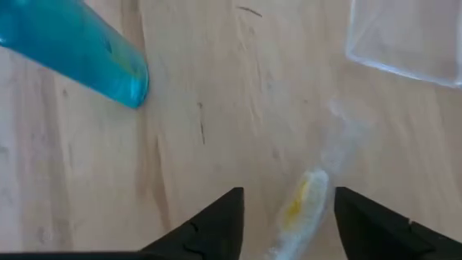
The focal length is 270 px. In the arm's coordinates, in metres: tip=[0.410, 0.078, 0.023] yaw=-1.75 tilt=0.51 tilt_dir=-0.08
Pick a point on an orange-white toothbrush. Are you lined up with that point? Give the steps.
Orange-white toothbrush: at (297, 207)
Where the gripper would land: (288, 195)
Gap right in the picture ≈ 0.005 m
Gap up in the picture ≈ -0.005 m
Picture right, in the arm's axes = (cos(yaw), sin(yaw)) = (cos(-1.75), sin(-1.75)) = (-0.178, -0.984)
Picture up, in the arm's axes = (-sin(yaw), cos(yaw)) = (0.984, -0.178)
Move = gap right · picture right + gap up · picture up = 0.005 · (-0.178, -0.984) + (-0.005) · (0.984, -0.178) = (-0.006, -0.004) m
Target = tip + move = (0.410, 0.078) + (-0.006, -0.004) = (0.404, 0.074) m
Length of the move = √((-0.006)² + (-0.004)²) = 0.007 m
Lined up (within 0.02 m)? 0.007 < 0.02, so yes
